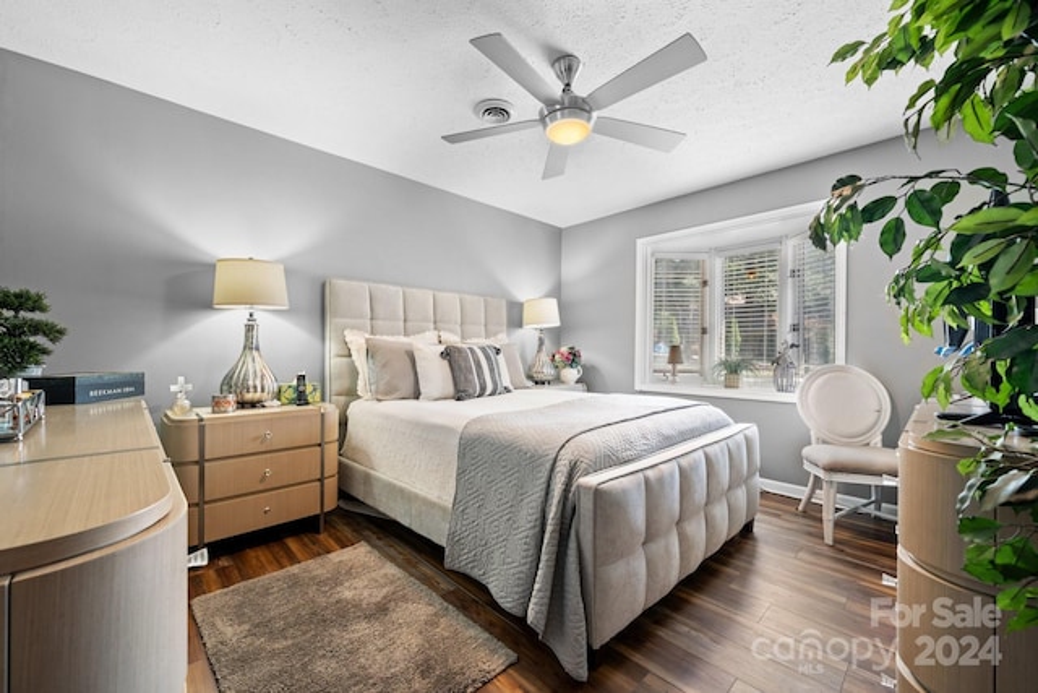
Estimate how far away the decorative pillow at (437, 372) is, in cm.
289.6
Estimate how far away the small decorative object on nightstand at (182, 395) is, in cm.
235.2
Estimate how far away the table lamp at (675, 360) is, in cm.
412.1
